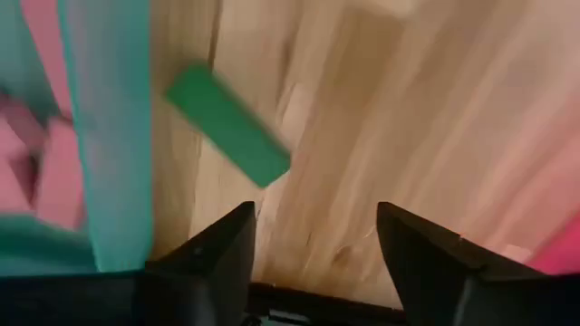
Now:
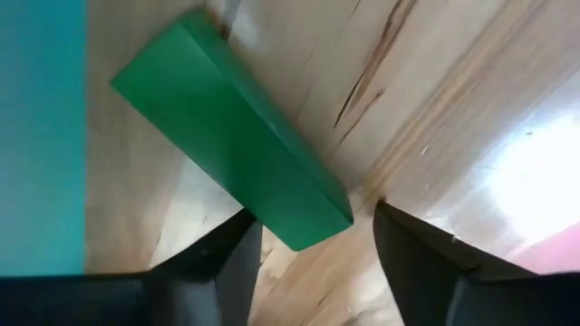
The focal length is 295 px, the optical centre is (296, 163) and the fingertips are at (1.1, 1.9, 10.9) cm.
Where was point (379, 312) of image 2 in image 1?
[354, 246]
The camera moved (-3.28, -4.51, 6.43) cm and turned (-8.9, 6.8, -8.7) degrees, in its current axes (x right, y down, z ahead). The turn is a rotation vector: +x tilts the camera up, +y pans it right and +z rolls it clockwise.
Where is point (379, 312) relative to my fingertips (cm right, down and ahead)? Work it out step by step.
Match in image 1: (354, 246)
Lens distortion: small
Without the rotation = (354, 246) rotated by (8.9, -6.8, 8.7) degrees = (308, 202)
Parallax in y = 202 - 312 = -110 px
Pixels from centre = 202 - 163 = 39 px
Depth = (focal length * move down - pixels from centre * move ahead) / parallax = (295 * (-4.51) - 39 * 6.43) / (-110) = (-1330.45 - 250.77) / (-110) = -1581.22 / (-110) = 14.4 cm
Right of the camera = (x - centre x) * depth / focal length = (379 - 296) * 14.4 / 295 = 4.1 cm
Down from the camera = (y - centre y) * depth / focal length = (312 - 163) * 14.4 / 295 = 7.3 cm
Offset = (right, down, depth) - fingertips = (4.1, 7.3, 14.4) - (1.1, 1.9, 10.9) = (3.0, 5.4, 3.5) cm
Would closing now pinch that exact spot? no
